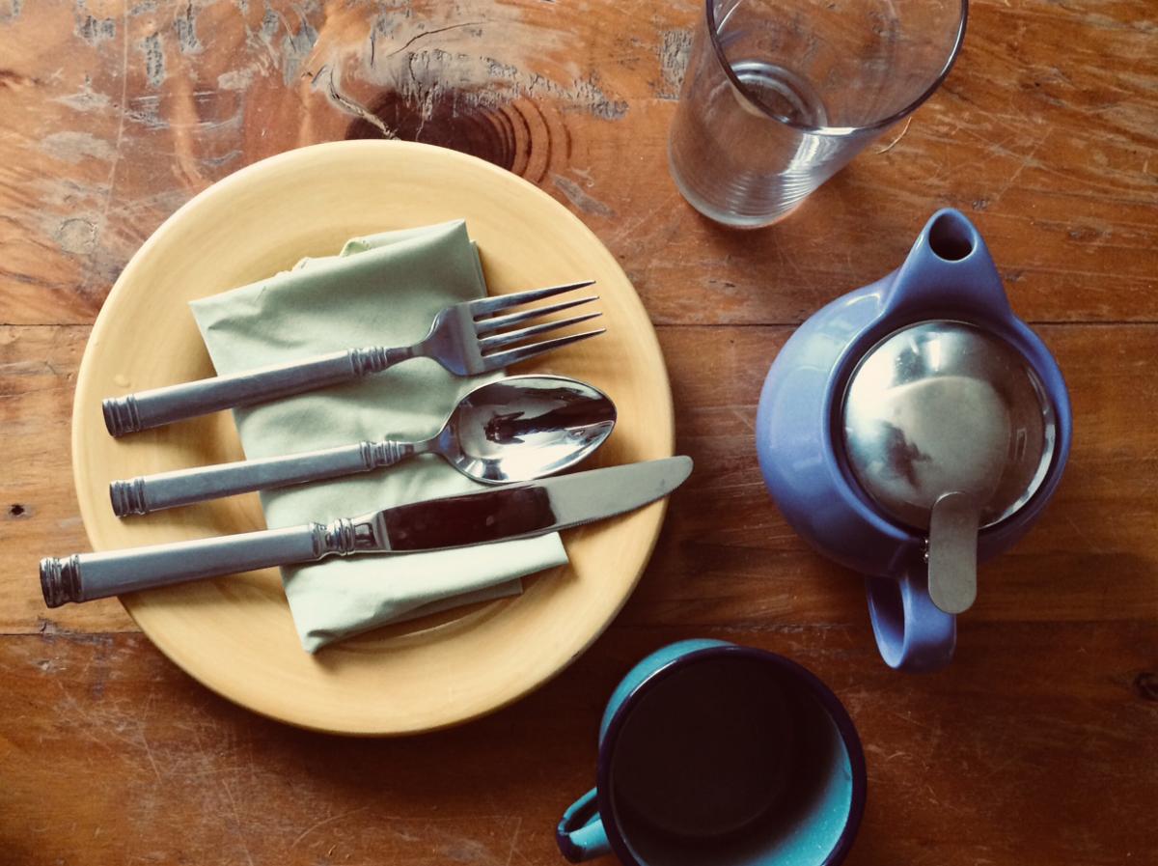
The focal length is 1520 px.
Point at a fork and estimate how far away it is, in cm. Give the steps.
Location: (445, 347)
Endpoints: (104, 419), (597, 315)
Span in the image = sqrt((597 - 104)^2 + (419 - 315)^2) = 504 px
Actual span: about 18.6 cm
Depth = focal length * actual span / span in the image = 1520 * 18.6 / 504 = 56.1 cm
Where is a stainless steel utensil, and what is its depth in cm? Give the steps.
Location: (370, 530)
Endpoints: (41, 586), (684, 480)
Span in the image = sqrt((684 - 41)^2 + (586 - 480)^2) = 652 px
Actual span: about 23.9 cm
Depth = focal length * actual span / span in the image = 1520 * 23.9 / 652 = 55.7 cm
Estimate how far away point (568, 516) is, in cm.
56.1
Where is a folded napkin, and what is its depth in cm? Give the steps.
Location: (358, 412)
Endpoints: (334, 256), (403, 617)
Span in the image = sqrt((403 - 334)^2 + (617 - 256)^2) = 368 px
Actual span: about 13.6 cm
Depth = focal length * actual span / span in the image = 1520 * 13.6 / 368 = 56.2 cm
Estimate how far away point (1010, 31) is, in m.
0.629
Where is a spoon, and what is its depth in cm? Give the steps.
Location: (463, 441)
Endpoints: (112, 500), (613, 413)
Span in the image = sqrt((613 - 112)^2 + (500 - 413)^2) = 508 px
Actual span: about 18.9 cm
Depth = focal length * actual span / span in the image = 1520 * 18.9 / 508 = 56.6 cm
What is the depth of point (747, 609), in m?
0.606
